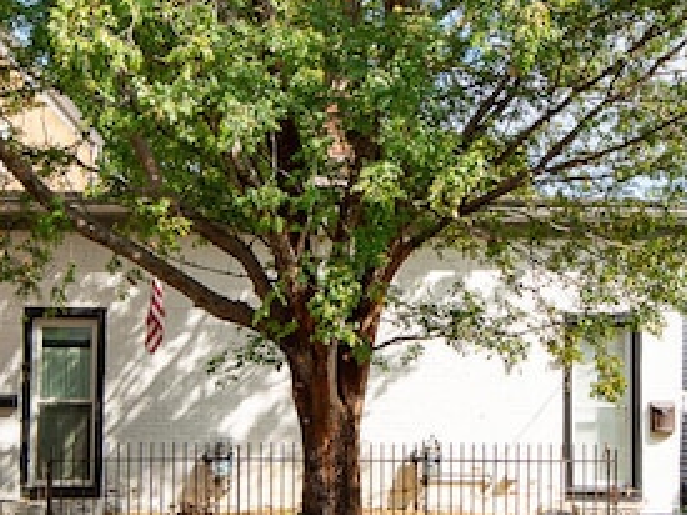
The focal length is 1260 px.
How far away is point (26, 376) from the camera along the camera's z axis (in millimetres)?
16106

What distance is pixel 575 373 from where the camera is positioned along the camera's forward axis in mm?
16414

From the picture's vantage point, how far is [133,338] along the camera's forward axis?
1622cm

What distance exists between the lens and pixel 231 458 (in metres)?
15.6

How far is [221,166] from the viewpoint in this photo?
373 inches

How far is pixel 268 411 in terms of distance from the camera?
53.3 feet

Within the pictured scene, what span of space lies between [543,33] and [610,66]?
1.60 metres

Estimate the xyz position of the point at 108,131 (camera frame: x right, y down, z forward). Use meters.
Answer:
(-1.59, -0.85, 8.56)

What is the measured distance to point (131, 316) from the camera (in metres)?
16.3

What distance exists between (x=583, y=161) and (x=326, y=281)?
8.97 ft

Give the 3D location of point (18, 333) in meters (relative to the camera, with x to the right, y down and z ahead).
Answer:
(-4.12, 0.97, 15.95)

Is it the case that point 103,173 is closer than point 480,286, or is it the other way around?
point 103,173

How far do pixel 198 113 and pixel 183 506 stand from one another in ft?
26.8

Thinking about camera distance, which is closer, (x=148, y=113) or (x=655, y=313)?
(x=148, y=113)

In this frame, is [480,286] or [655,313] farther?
[480,286]

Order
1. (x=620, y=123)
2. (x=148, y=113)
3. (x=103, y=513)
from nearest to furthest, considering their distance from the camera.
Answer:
(x=148, y=113), (x=620, y=123), (x=103, y=513)

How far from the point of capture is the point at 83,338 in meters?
16.4

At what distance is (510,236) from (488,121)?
85.7 inches

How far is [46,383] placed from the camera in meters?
16.2

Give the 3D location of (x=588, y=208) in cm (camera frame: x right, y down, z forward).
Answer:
(224, -44, 1154)

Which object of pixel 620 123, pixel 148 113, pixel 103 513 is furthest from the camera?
pixel 103 513

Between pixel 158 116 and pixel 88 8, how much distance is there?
77 centimetres

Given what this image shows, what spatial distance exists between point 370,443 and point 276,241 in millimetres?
7231
